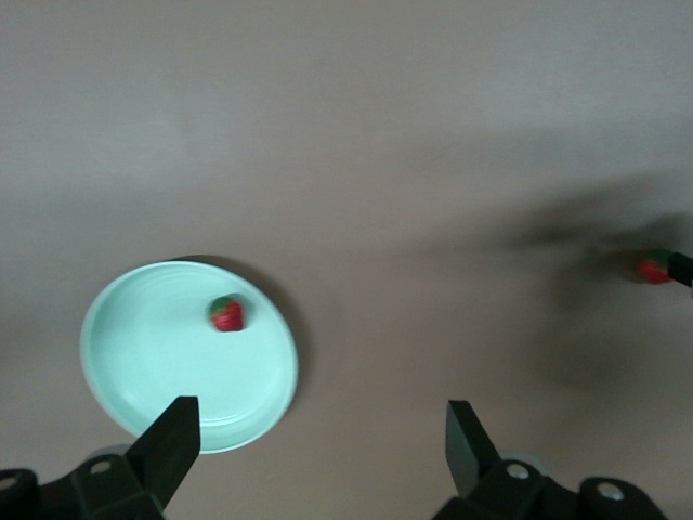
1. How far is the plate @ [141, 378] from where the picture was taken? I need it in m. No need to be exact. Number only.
0.42
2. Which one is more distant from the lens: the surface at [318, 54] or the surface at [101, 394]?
surface at [101, 394]
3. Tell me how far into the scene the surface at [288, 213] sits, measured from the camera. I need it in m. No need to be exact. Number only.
0.38
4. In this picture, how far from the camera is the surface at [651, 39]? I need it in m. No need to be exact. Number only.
0.34
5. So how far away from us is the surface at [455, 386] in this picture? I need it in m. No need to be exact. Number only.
0.42
